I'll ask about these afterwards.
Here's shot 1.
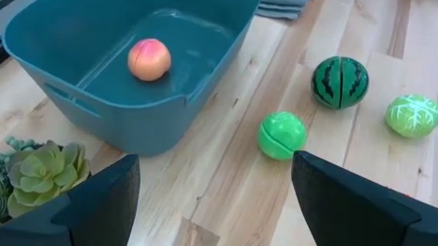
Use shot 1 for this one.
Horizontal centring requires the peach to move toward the right.
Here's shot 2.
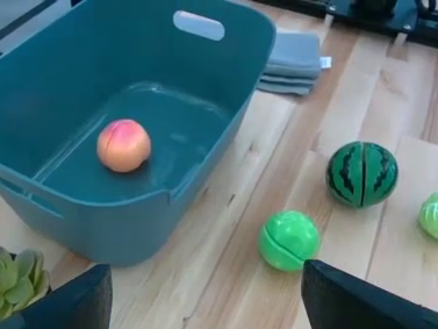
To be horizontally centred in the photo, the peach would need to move right.
